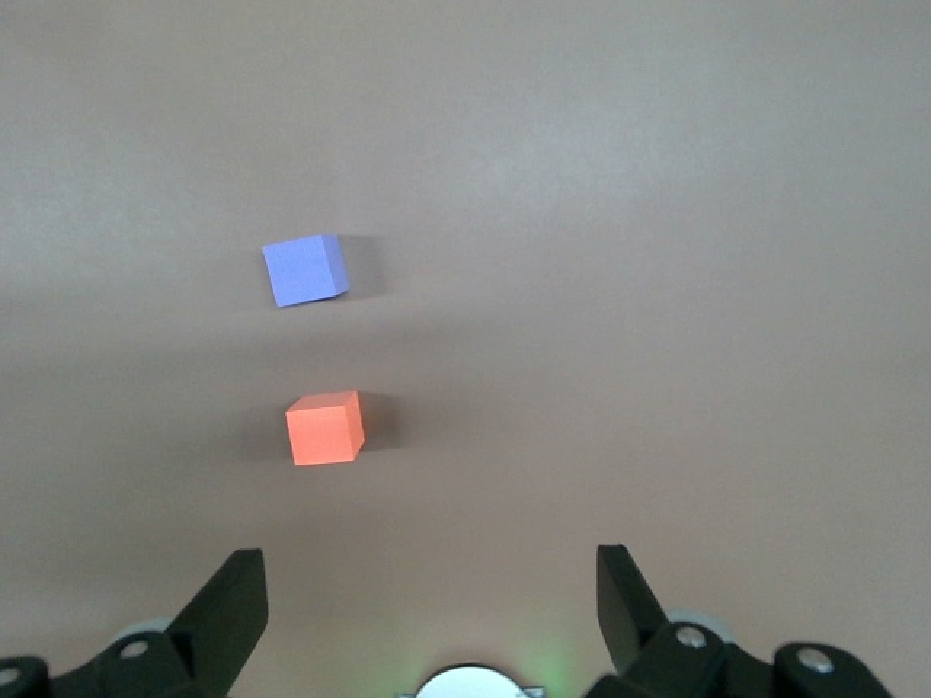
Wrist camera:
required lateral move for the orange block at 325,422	left
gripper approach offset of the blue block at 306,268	0.39 m
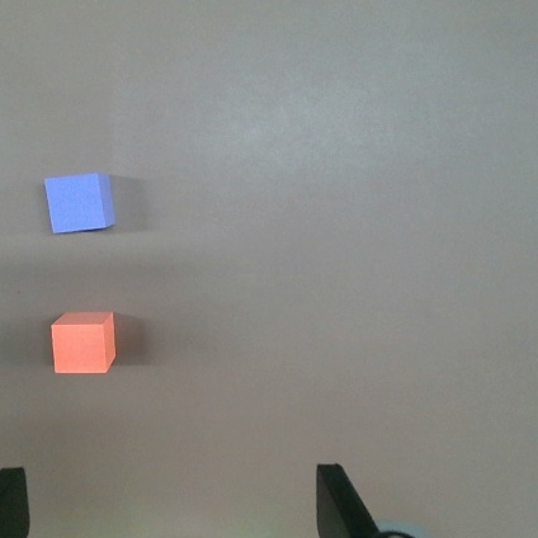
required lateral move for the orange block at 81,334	left
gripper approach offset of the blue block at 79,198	0.39 m
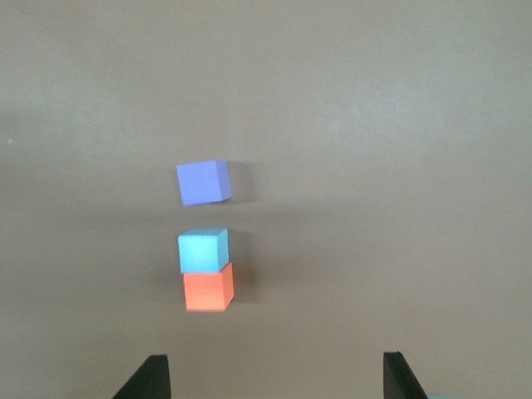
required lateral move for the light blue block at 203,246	left
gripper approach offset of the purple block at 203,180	0.38 m
